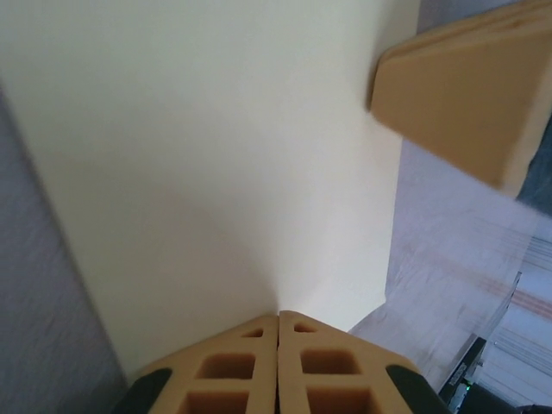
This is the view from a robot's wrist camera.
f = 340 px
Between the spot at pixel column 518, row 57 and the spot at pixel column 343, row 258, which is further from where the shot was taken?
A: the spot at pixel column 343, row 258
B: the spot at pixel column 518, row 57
A
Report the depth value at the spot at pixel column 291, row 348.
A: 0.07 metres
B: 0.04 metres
A
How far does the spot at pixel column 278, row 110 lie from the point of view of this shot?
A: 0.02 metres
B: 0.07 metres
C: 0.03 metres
B
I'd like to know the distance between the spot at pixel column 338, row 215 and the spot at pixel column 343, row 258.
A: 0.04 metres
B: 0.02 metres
B
